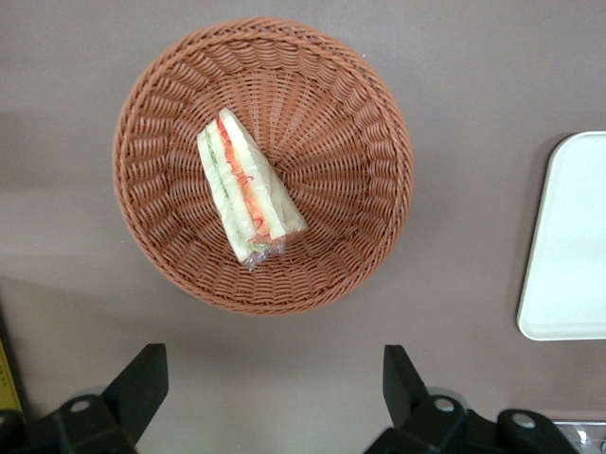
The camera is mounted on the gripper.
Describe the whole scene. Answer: A wrapped sandwich lies in a round, brown woven basket on a plain grey surface. A white tray is partly visible at the right, and a bit of something yellow and black shows at the lower left. Two black gripper fingers reach in from the bottom edge.
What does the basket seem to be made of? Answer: Woven wicker or a wicker-like material
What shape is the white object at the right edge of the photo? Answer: It looks like a rectangle with rounded corners, partly cut off by the photo's edge.
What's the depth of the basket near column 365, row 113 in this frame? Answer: 14.0 inches, roughly.
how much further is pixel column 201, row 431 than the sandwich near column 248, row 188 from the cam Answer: Roughly 9.0 inches.
